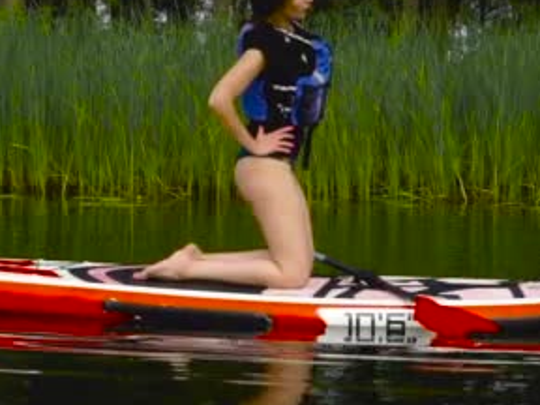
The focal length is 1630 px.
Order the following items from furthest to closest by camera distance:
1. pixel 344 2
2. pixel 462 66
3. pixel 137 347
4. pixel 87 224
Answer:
pixel 344 2, pixel 462 66, pixel 87 224, pixel 137 347

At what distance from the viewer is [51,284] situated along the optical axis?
687cm

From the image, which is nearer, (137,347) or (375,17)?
(137,347)

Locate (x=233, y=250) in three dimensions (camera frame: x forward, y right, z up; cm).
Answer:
(896, -20, -26)

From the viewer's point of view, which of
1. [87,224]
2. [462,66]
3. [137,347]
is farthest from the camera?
[462,66]

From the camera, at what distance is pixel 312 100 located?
6.75 metres

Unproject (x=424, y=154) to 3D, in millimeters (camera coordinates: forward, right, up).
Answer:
(11820, 1108, 344)

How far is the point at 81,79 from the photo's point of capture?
1184 cm

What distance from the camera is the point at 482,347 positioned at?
244 inches

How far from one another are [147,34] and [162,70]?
0.70 metres

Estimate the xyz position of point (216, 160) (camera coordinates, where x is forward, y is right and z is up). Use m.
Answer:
(11.71, -0.38, 0.30)

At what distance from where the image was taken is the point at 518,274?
8238 millimetres

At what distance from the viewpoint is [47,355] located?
5810mm

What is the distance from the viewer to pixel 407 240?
375 inches

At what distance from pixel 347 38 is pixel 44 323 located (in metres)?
6.33

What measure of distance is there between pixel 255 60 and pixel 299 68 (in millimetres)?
224

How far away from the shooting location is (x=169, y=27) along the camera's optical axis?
12667 mm

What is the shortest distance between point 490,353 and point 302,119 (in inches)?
52.0

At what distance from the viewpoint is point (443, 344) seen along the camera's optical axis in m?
6.26

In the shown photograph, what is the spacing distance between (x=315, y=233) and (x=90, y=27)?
3873 mm

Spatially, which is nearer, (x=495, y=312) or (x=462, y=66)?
(x=495, y=312)

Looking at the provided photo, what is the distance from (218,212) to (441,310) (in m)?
4.68
